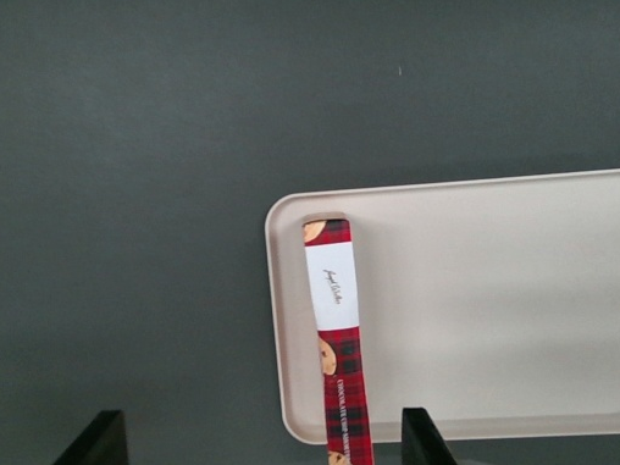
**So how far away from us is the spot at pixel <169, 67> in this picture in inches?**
About 17.6 in from the camera.

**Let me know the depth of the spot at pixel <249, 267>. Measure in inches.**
Approximately 18.4 in.

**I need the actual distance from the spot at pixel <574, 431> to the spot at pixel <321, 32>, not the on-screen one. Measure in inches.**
It comes to 17.8 in.

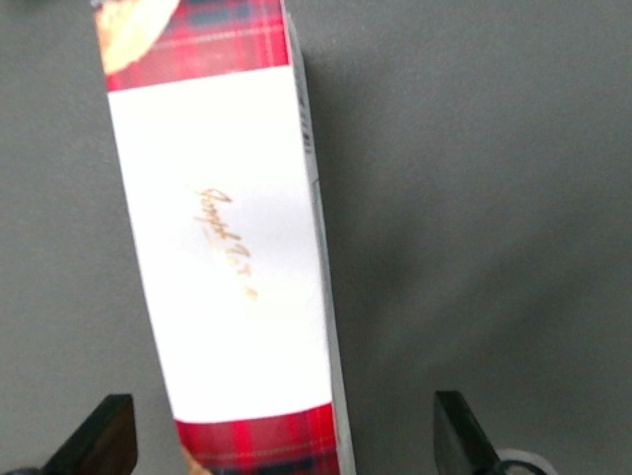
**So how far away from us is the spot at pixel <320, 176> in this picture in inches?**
About 7.5 in from the camera.

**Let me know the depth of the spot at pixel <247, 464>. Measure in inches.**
Approximately 4.8 in.

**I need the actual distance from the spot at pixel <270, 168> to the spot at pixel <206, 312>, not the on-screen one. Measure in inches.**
It comes to 1.4 in.

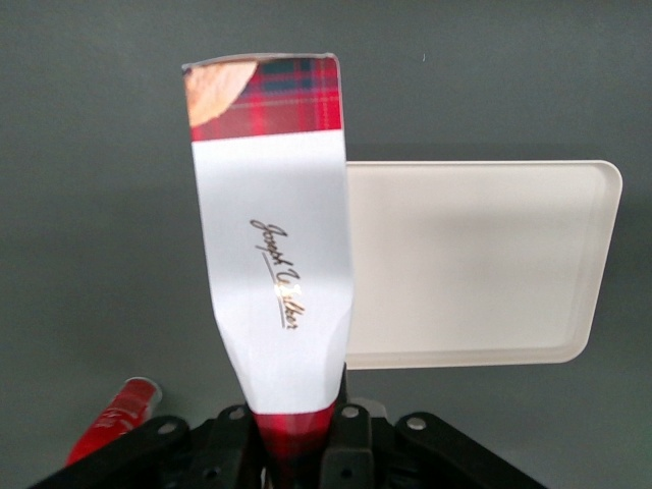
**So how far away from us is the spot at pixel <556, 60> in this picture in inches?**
About 16.5 in from the camera.

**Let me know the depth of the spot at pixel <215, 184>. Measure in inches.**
Approximately 4.0 in.

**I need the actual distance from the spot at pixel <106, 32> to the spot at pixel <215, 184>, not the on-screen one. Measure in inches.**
It comes to 15.7 in.

